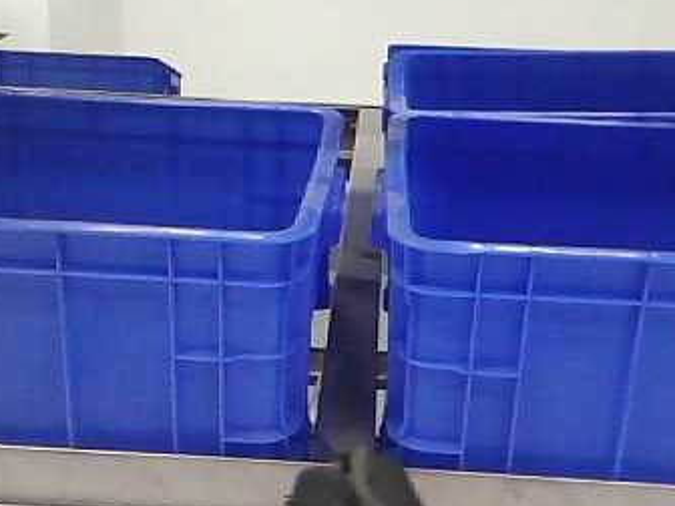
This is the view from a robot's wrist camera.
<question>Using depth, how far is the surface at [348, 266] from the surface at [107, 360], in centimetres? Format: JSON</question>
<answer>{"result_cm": 36.0}</answer>
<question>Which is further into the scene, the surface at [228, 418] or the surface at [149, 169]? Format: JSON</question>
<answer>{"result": "surface at [149, 169]"}</answer>
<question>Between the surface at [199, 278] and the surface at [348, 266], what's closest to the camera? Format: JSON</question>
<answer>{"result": "surface at [199, 278]"}</answer>
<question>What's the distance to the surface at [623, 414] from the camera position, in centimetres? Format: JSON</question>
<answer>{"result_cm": 57.5}</answer>
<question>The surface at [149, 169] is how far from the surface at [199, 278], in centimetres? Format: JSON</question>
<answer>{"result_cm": 32.1}</answer>
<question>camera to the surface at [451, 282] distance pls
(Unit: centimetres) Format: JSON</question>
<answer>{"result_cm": 55.1}</answer>
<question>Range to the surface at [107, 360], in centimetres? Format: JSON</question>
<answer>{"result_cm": 58.6}</answer>
